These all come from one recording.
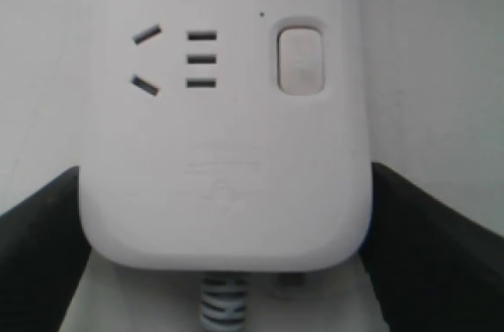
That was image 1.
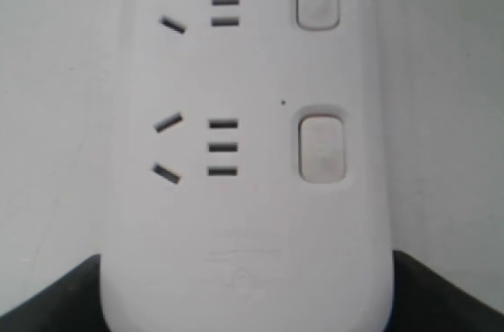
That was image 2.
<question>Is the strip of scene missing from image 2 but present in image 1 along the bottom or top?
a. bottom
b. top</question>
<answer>a</answer>
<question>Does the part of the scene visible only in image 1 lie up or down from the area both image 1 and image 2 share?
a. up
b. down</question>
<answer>b</answer>
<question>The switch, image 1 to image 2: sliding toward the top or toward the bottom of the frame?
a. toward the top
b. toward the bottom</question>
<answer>b</answer>
